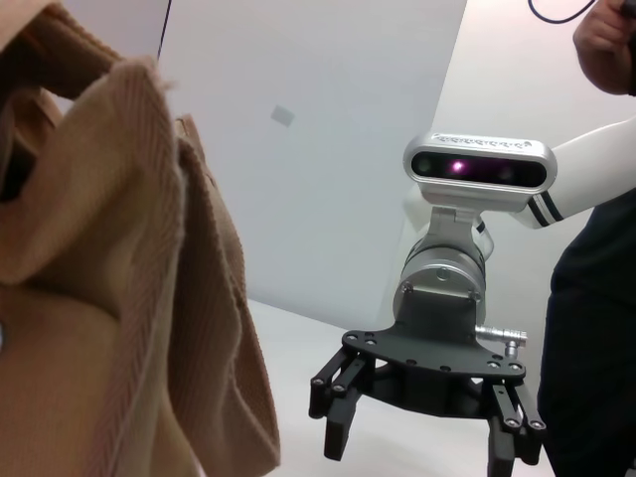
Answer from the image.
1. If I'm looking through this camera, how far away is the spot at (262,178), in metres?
Roughly 0.990 m.
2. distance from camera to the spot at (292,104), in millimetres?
Approximately 968 mm.
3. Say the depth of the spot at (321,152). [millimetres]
Looks like 970 mm.
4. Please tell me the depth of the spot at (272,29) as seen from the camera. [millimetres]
Approximately 956 mm.
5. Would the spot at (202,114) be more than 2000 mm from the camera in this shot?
Nope
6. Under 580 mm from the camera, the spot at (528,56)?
Nope
